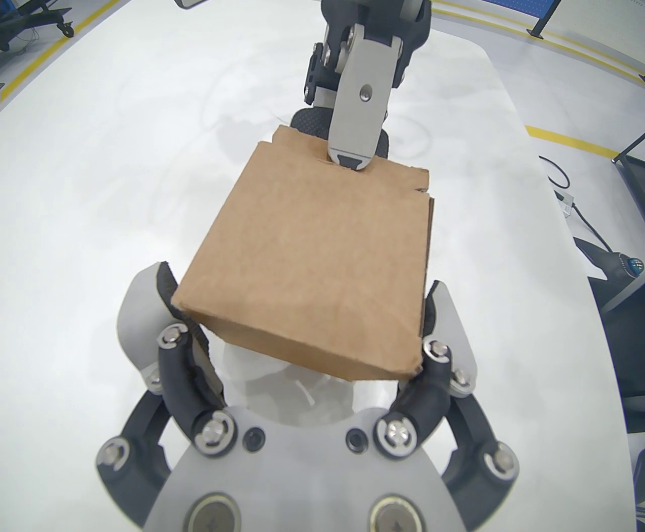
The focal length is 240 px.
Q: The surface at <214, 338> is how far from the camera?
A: 5.6in
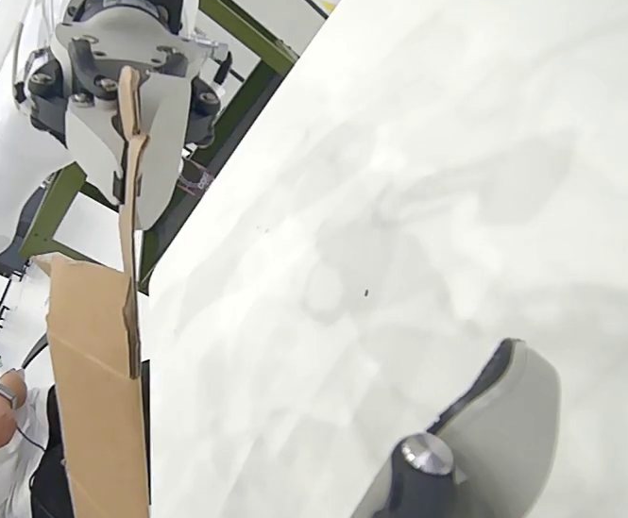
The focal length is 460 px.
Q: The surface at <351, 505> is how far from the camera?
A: 10.1in
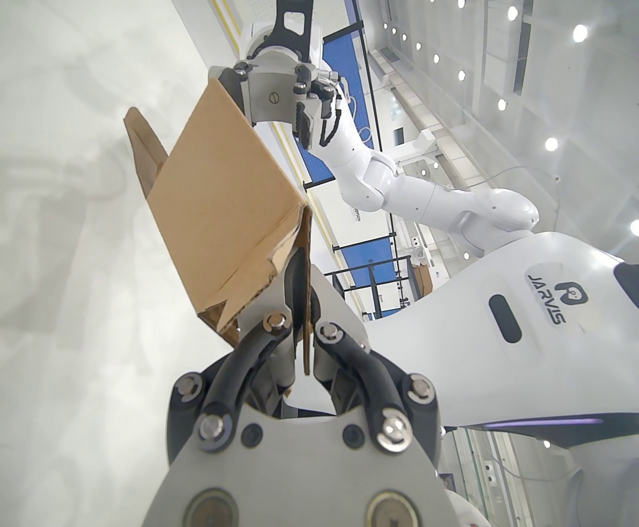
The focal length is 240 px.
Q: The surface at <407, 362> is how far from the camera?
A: 15.7in
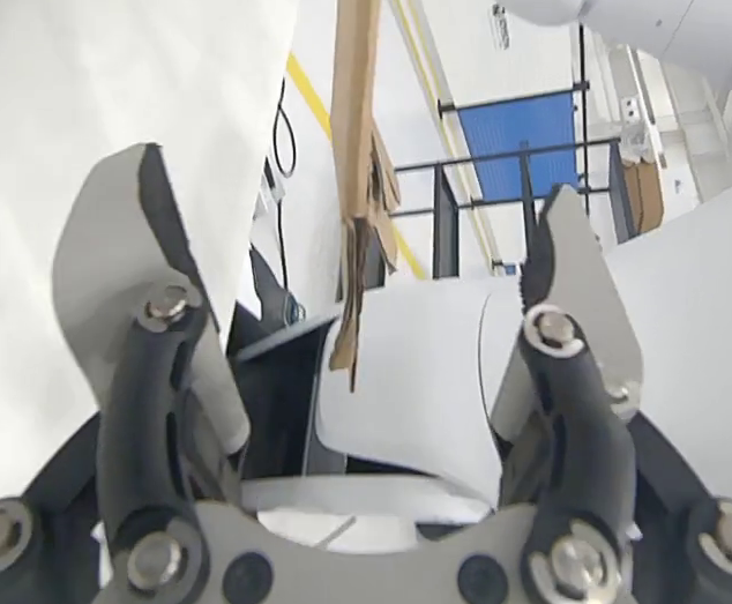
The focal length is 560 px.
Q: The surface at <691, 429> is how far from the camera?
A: 15.2in
